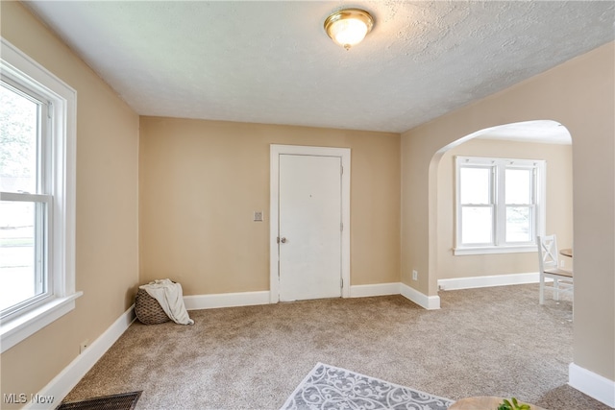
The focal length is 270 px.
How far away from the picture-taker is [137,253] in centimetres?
323

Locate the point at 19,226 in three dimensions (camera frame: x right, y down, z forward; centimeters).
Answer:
(-170, 12, 159)

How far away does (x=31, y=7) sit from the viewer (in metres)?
1.47

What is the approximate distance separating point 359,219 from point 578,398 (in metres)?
2.61

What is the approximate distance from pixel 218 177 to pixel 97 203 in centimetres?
141

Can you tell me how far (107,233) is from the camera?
2.45 m

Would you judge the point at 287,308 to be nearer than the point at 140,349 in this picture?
No

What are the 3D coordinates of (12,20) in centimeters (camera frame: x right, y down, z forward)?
(-153, -96, 140)

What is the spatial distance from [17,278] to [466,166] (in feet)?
17.0

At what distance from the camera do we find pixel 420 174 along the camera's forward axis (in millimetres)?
3648

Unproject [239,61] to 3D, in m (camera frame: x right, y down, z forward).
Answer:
(-0.50, -1.06, 2.00)

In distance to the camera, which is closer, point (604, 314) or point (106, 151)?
point (604, 314)

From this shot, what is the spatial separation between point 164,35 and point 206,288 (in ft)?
9.20

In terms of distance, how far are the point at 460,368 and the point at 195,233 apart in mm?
3092

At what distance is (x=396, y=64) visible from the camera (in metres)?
2.04

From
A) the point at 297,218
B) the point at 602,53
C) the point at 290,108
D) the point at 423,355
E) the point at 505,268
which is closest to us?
the point at 602,53

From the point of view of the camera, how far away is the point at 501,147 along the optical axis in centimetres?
443

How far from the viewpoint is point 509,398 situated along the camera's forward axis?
181 cm

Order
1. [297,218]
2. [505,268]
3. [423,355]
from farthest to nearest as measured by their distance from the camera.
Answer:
1. [505,268]
2. [297,218]
3. [423,355]

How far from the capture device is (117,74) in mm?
2213

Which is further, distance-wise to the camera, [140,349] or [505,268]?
[505,268]

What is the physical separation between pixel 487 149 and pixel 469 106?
1979mm

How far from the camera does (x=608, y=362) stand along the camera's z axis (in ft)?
5.81
